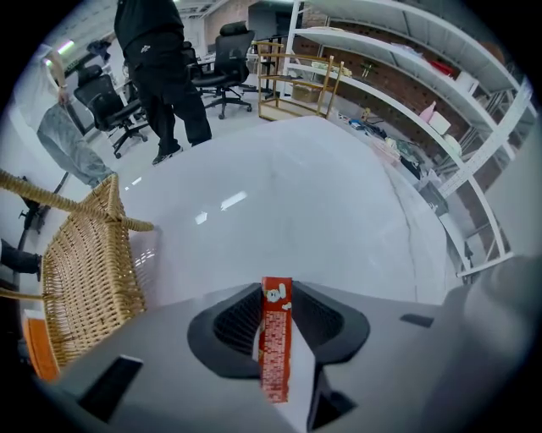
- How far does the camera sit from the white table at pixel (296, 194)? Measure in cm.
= 16.1
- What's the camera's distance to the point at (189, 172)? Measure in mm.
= 158
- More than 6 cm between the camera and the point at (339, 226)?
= Yes
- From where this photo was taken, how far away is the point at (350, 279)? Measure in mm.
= 120
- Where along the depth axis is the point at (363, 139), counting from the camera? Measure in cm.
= 93.3
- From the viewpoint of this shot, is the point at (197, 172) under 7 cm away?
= No
